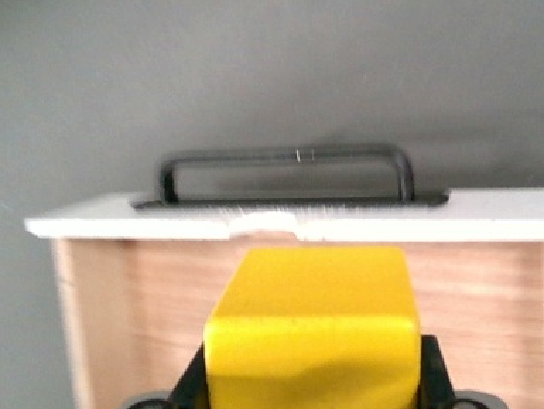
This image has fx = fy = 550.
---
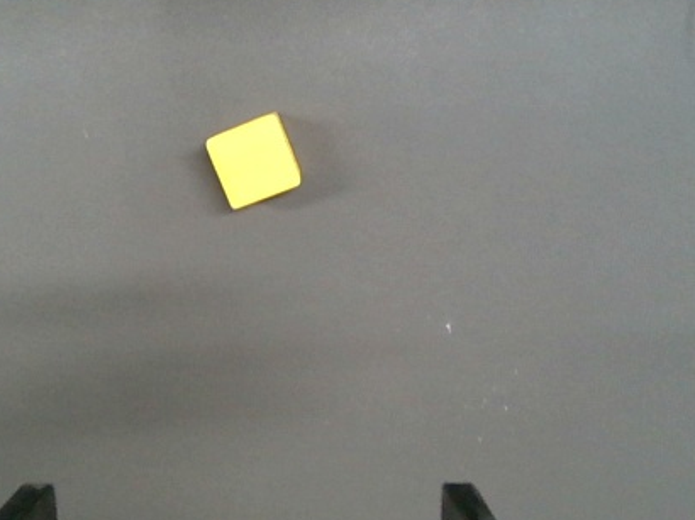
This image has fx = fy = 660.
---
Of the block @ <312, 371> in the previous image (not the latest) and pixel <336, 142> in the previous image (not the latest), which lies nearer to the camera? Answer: the block @ <312, 371> in the previous image (not the latest)
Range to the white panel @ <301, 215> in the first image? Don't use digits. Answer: three hundred thirty-eight millimetres
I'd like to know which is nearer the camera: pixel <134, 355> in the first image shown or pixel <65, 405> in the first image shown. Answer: pixel <134, 355> in the first image shown
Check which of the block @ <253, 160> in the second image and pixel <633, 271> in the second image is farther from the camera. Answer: pixel <633, 271> in the second image
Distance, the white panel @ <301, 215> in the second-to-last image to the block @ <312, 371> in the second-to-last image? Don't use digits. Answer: two hundred sixteen millimetres
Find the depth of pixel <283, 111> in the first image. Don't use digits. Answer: four hundred sixty-four millimetres
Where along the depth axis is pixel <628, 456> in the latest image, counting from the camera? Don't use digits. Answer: five hundred fifty-seven millimetres
